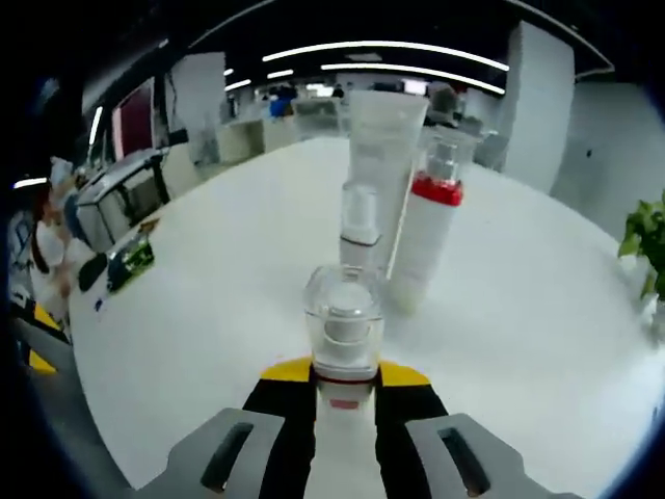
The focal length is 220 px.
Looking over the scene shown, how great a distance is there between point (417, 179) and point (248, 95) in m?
5.24

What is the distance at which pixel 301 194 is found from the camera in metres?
0.41

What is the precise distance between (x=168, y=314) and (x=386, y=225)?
25.6 cm

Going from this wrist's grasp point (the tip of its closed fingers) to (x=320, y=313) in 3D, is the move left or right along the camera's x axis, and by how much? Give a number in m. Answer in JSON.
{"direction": "left", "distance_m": 0.020}

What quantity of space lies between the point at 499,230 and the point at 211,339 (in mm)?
479

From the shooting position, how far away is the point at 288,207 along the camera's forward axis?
37.2 cm

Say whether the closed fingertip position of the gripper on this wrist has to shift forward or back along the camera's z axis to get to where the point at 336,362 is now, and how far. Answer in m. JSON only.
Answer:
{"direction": "back", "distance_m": 0.051}

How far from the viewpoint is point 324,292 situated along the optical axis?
73 millimetres

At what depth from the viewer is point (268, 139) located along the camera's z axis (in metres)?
2.44

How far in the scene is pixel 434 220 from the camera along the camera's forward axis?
0.14m

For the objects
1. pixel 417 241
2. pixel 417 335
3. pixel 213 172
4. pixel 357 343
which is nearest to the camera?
pixel 357 343

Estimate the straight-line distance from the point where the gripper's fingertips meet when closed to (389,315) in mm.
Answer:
87

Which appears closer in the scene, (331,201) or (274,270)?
(274,270)

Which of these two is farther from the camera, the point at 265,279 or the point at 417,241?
the point at 265,279

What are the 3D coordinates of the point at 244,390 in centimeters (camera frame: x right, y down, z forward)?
(-8.4, 10.7, 14.4)

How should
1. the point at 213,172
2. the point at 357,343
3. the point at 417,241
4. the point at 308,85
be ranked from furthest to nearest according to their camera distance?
the point at 308,85 > the point at 213,172 > the point at 417,241 > the point at 357,343

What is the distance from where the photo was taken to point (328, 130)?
1.65m

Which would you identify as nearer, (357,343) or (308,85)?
(357,343)

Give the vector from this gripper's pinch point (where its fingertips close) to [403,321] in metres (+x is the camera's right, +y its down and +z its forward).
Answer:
(0.044, 0.004, 0.076)

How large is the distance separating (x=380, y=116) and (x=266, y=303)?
0.652ft

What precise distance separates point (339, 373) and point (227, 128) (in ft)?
12.23

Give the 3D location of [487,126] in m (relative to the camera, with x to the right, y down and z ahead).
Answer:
(3.157, -3.000, 3.492)

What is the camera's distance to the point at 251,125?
8.774 ft

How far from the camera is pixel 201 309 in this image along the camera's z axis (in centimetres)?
20.1

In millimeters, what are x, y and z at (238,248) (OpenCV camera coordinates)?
(-151, -16, 281)

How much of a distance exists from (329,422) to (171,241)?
368 mm

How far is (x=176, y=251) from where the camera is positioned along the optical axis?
27.4 centimetres
